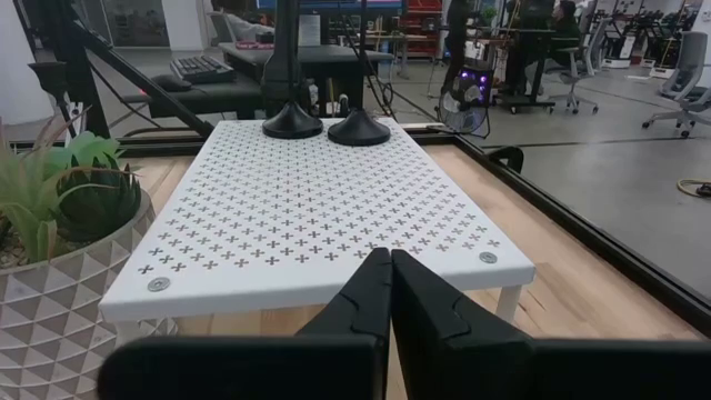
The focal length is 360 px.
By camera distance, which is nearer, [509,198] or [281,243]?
[281,243]

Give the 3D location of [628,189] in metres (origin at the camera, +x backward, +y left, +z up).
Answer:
(-2.588, -1.977, 0.089)

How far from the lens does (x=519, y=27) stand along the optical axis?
390.2cm

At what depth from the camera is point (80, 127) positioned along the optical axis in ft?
2.16

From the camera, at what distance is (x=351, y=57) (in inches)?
47.56

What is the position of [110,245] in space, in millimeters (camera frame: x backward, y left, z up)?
(-231, 158, -28)

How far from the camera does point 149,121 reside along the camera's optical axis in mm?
897

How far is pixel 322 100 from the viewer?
125.7 cm

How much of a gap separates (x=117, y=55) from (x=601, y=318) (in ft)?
2.77

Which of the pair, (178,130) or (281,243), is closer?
(281,243)

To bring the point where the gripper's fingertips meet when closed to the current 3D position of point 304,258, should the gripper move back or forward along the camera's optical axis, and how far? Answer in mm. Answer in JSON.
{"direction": "forward", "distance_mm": 89}

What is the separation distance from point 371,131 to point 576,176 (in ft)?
9.68

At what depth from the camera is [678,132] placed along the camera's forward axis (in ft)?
12.58

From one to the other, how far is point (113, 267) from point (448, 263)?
0.21 m

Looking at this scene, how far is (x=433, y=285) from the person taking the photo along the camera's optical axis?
0.08 m

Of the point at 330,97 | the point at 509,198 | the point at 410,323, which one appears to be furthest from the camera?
the point at 330,97

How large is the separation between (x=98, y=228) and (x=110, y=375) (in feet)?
0.81

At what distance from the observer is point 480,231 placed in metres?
0.22

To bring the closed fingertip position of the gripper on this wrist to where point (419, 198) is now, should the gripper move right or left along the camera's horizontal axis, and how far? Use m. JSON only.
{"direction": "right", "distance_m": 0.036}

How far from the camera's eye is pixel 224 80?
110.1cm

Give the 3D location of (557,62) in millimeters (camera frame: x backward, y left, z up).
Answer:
(-4195, -2365, 1631)

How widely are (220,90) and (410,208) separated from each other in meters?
0.93

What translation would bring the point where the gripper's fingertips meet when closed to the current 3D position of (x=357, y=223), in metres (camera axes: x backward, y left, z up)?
(-0.121, 0.010, 0.004)

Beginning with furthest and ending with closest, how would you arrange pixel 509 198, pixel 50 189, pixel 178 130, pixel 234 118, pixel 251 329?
pixel 234 118
pixel 178 130
pixel 509 198
pixel 251 329
pixel 50 189

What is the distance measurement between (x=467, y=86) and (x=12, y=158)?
12.237 ft

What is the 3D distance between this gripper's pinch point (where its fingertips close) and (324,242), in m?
0.11

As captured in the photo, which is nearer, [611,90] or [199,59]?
[199,59]
